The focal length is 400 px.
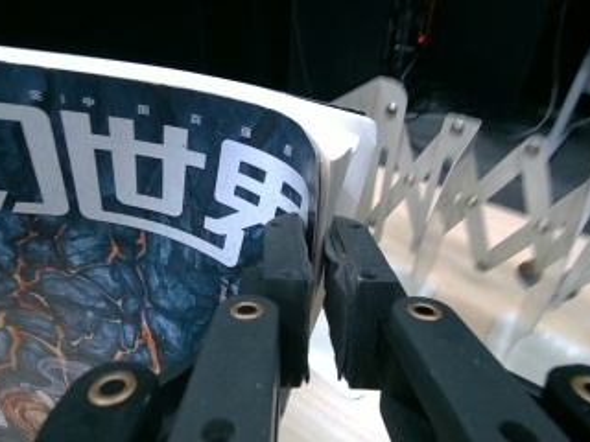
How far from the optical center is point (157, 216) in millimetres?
130

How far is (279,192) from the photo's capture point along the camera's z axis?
0.11 meters

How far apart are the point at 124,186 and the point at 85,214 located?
20mm

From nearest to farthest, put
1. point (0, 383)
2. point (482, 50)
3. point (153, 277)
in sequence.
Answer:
point (153, 277)
point (0, 383)
point (482, 50)

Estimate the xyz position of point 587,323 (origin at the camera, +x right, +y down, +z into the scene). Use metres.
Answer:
(0.238, 0.083, 0.335)

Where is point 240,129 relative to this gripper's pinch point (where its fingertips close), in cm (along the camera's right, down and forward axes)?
(-1.8, -3.0, -1.1)

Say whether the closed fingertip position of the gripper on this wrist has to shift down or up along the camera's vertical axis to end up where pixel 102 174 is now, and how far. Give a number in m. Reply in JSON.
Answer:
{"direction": "up", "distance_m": 0.021}

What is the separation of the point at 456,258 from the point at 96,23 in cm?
146.4

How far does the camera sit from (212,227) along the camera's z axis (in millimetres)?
126

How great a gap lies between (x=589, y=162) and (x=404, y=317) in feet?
6.76

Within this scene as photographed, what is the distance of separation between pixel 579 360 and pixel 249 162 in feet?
1.07

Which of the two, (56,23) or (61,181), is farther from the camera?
(56,23)

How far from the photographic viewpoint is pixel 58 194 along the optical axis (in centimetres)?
12.4

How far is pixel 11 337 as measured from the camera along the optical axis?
0.17 m

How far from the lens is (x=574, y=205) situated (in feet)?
0.87

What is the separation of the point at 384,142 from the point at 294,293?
0.27 m

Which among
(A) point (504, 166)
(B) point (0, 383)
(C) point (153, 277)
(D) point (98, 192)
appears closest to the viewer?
(D) point (98, 192)

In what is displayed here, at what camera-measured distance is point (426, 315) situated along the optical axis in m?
0.07

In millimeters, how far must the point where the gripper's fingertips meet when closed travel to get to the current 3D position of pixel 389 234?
321

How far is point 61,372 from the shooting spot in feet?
0.59

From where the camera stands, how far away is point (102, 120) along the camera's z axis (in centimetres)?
10.7

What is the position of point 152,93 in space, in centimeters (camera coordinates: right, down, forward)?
(-3.6, -3.2, 10.0)

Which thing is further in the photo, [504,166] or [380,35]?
[380,35]

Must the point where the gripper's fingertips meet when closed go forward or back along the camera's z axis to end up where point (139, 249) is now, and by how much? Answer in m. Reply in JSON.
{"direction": "forward", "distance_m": 0.028}

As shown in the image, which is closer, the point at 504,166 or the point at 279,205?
the point at 279,205

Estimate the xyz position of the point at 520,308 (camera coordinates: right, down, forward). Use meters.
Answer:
(0.191, 0.074, 0.347)

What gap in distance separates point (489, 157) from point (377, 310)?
74.64 inches
